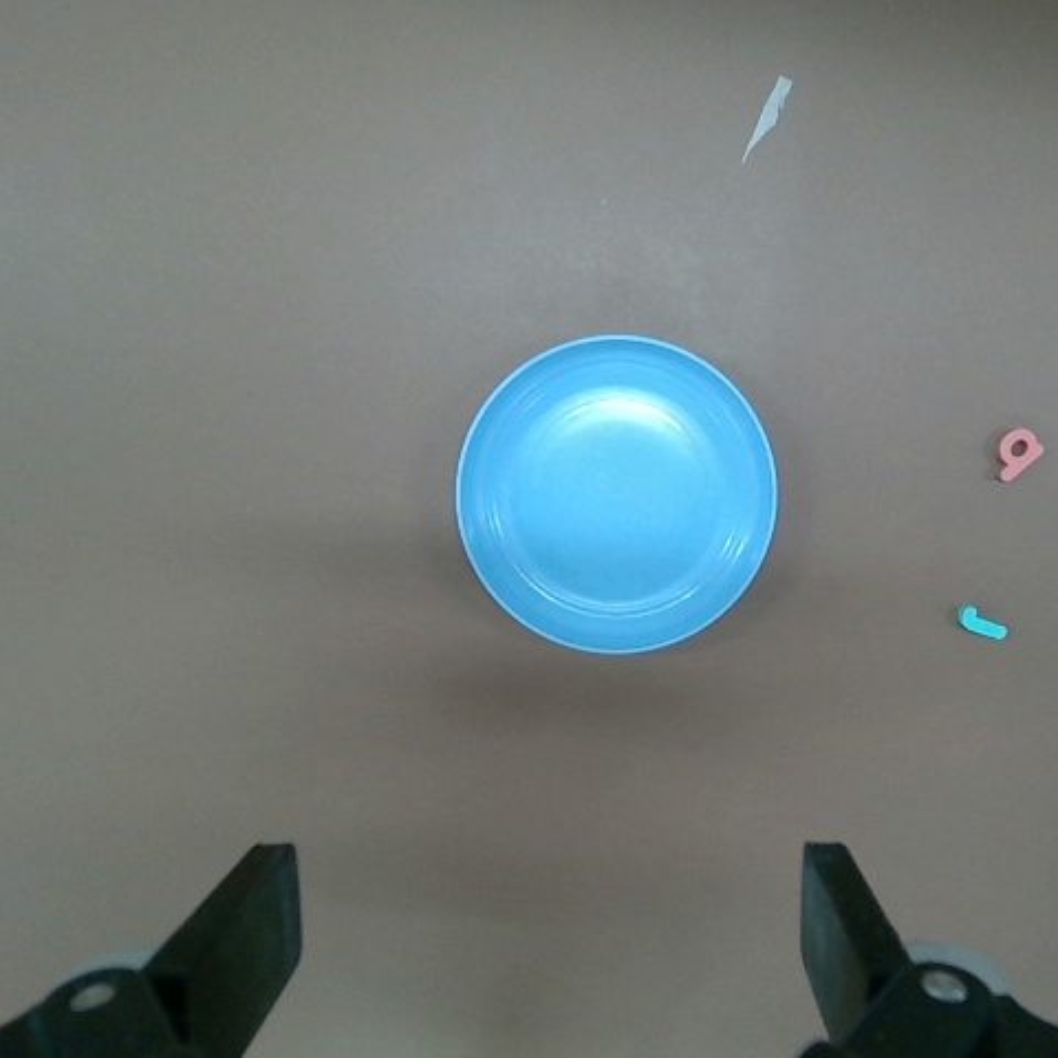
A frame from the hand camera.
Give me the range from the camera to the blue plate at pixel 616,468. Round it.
Approx. 0.54 m.

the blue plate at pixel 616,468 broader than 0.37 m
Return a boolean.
False

